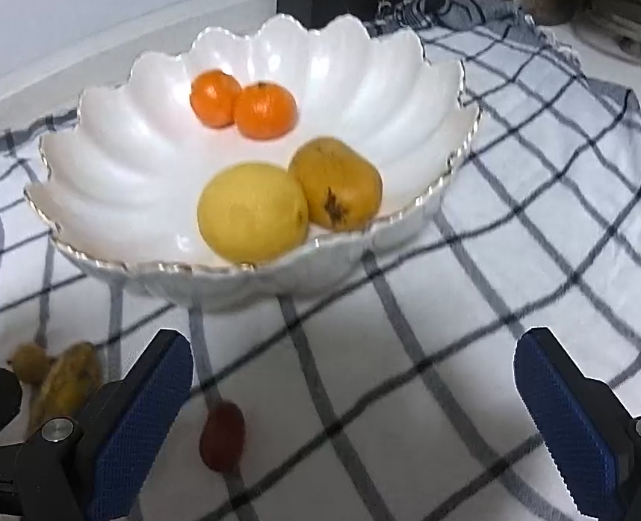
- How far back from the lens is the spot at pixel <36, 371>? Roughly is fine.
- 22 cm
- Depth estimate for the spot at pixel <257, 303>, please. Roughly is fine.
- 25 cm
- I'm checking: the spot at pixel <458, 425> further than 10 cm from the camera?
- yep
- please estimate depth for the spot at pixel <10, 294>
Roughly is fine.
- 27 cm
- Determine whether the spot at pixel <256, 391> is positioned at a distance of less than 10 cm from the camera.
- nope
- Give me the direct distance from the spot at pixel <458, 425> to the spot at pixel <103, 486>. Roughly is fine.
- 16 cm
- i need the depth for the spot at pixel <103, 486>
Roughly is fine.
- 7 cm
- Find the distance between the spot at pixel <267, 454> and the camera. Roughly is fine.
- 19 cm
